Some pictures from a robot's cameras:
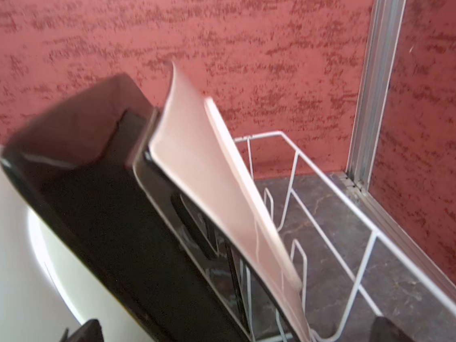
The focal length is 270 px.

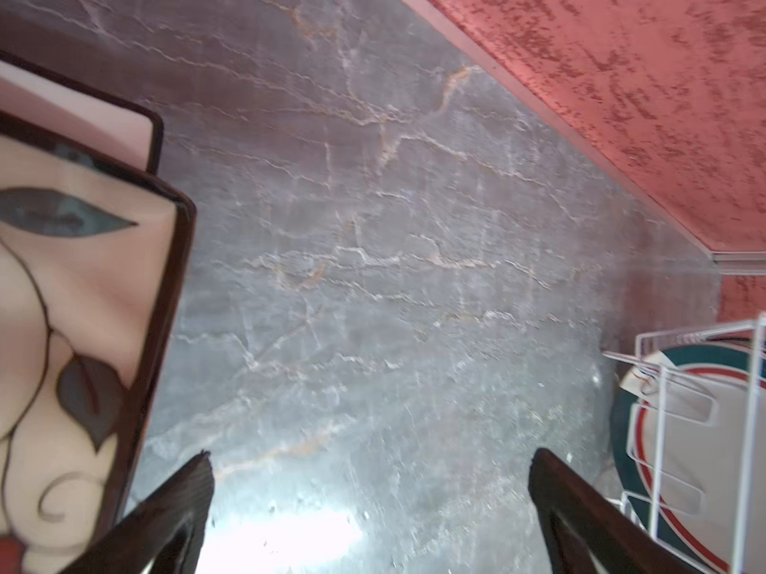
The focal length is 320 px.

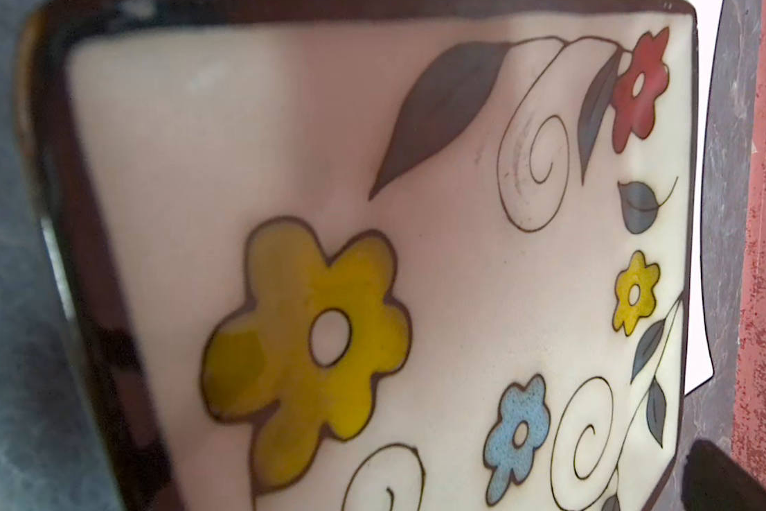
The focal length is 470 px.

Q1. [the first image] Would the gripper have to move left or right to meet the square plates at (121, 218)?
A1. Left

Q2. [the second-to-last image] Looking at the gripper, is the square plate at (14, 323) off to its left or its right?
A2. Left

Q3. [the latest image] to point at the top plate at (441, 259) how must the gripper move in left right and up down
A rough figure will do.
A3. 0in to the left and 1in up

